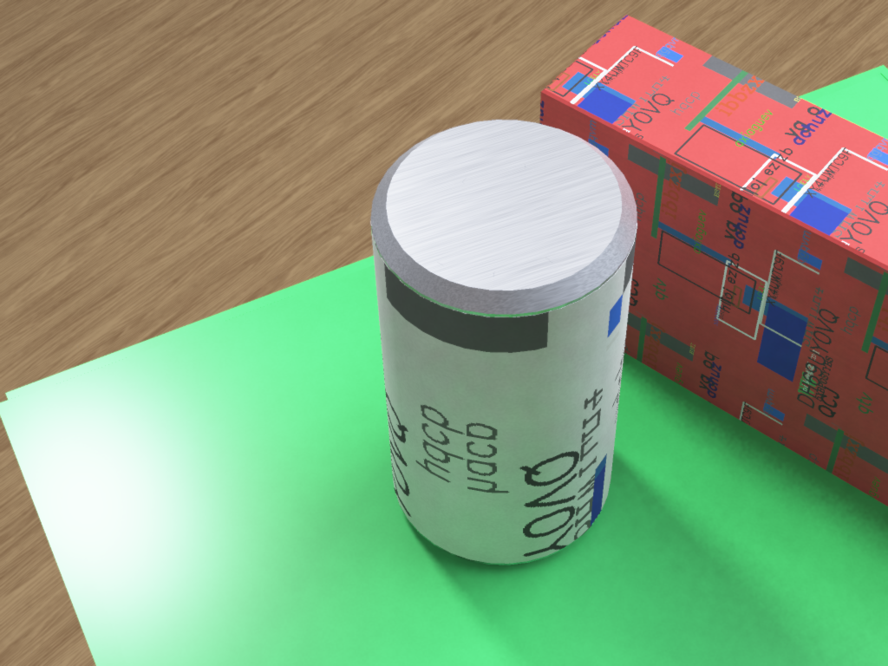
- the can at column 503, row 334 depth (from camera) (meters): 0.4
- distance camera to the point at column 821, row 82 (meters): 2.5
- the point at column 787, row 86 depth estimate (meters): 2.5
- depth reading for the point at column 482, row 118 (meters): 2.4
- nearer of the point at column 523, row 194 and the point at column 640, row 604: point at column 523, row 194
- sensor-to-point at column 430, row 130 distance (meters): 2.4
- depth reading for the point at column 740, row 458 (meters): 0.5
